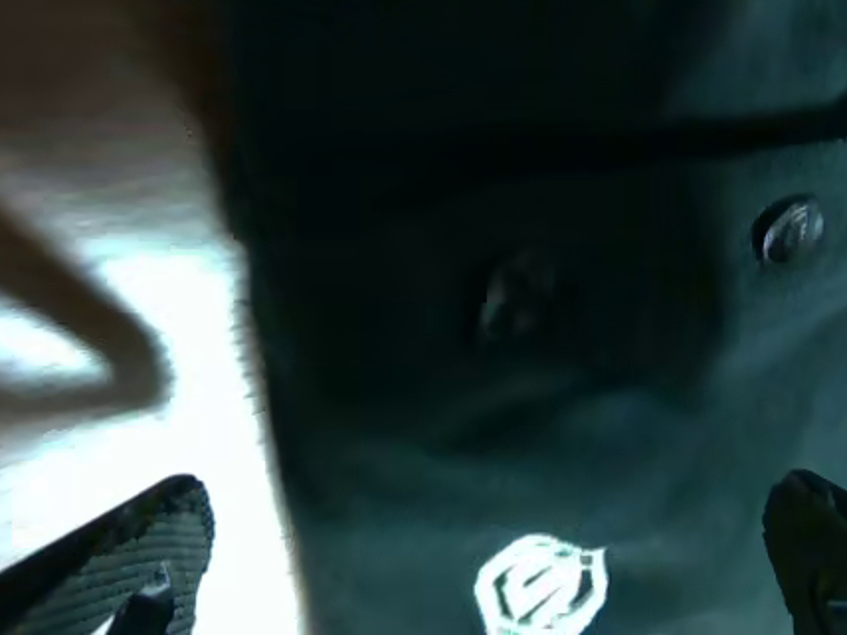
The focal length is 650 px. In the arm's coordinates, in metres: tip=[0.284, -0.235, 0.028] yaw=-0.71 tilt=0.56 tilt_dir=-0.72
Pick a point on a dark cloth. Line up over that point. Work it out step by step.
Dark cloth: at (555, 101)
Spot straight below the gripper: (394, 395)
Error right in the picture: about 0.035 m
Error up in the picture: about 0.050 m
Picture right, in the arm's axes = (cos(yaw), sin(yaw)) = (cos(-0.71), sin(-0.71)) = (0.758, -0.652)
Picture up, in the arm's axes = (-sin(yaw), cos(yaw)) = (0.652, 0.758)
Move = error right * picture right + error up * picture up = 0.035 * (0.758, -0.652) + 0.050 * (0.652, 0.758) = (0.059, 0.015) m
Goal = tip + move = (0.284, -0.235) + (0.059, 0.015) = (0.343, -0.220) m
Length of the move = sqrt(0.059^2 + 0.015^2) = 0.061 m
Already lined up (within 0.02 m)? 0.061 >= 0.02, so no
